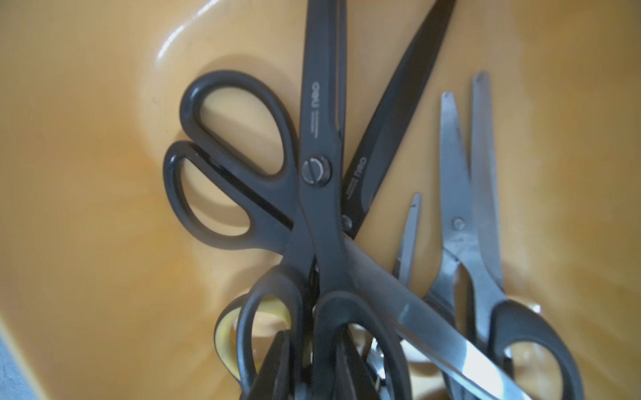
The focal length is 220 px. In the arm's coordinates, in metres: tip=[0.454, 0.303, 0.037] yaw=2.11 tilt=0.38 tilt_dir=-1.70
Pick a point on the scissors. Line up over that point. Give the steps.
Scissors: at (504, 322)
Going straight down, the gripper lands at: (312, 338)
Gap right in the picture ≈ 0.068 m
Gap up in the picture ≈ 0.018 m
Picture right, in the arm's axes = (cos(yaw), sin(yaw)) = (cos(2.11), sin(2.11)) = (-0.513, 0.858)
Picture up, in the arm's axes = (-sin(yaw), cos(yaw)) = (-0.858, -0.513)
Move = gap right × picture right + gap up × picture up = 0.068 × (-0.513, 0.858) + 0.018 × (-0.858, -0.513) = (-0.050, 0.049) m
Target = tip + move = (0.454, 0.303) + (-0.050, 0.049) = (0.404, 0.352) m
Distance to move = √((-0.050)² + 0.049²) = 0.070 m
Lined up already (within 0.02 m)? 0.070 ≥ 0.02, so no
